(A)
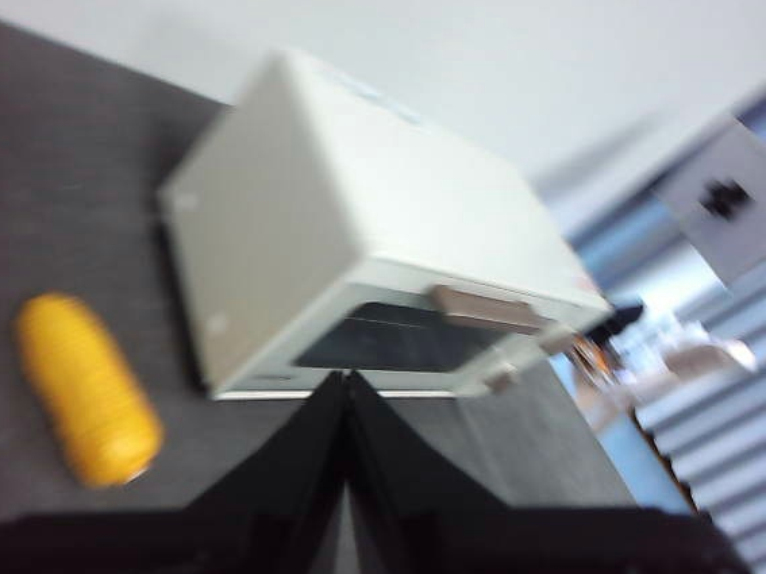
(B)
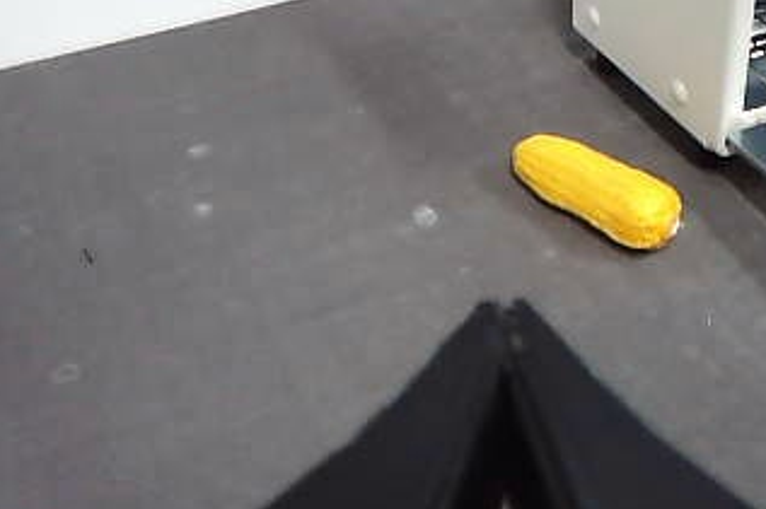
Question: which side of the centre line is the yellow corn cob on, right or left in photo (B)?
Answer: right

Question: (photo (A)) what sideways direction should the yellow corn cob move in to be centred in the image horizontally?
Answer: right

